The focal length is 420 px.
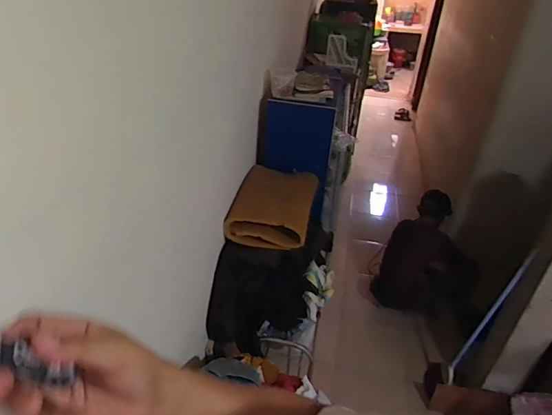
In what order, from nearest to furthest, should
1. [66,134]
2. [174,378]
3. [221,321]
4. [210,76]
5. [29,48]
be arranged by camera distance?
[174,378], [29,48], [66,134], [221,321], [210,76]

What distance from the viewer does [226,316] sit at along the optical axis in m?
1.549

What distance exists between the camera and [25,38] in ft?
3.735

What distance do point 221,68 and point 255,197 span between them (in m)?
0.572

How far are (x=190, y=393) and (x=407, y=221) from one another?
253.9 cm

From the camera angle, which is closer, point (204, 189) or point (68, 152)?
point (68, 152)

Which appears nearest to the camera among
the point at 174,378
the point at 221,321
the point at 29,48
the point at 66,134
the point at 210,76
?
the point at 174,378

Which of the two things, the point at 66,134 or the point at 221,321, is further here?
the point at 221,321

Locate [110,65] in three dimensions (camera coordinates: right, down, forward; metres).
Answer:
(-0.517, -0.442, 1.301)

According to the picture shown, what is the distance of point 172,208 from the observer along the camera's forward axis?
149.3 centimetres

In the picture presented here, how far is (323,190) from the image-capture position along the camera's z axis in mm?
2037

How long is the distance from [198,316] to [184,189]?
0.465 metres

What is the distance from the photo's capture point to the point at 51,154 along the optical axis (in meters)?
1.259

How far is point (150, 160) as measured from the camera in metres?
1.458

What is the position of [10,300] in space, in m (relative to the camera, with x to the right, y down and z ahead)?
(-0.738, 0.257, 1.159)

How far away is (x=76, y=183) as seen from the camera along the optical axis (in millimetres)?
1309

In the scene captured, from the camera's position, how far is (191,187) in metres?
1.554

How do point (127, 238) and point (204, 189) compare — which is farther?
point (204, 189)

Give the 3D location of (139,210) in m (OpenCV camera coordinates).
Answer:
(-0.468, 0.011, 1.429)

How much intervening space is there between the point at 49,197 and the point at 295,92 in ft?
3.682

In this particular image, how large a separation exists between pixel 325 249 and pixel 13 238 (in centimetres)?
132.4

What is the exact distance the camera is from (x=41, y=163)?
123.9 cm

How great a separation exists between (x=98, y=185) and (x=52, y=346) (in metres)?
1.168
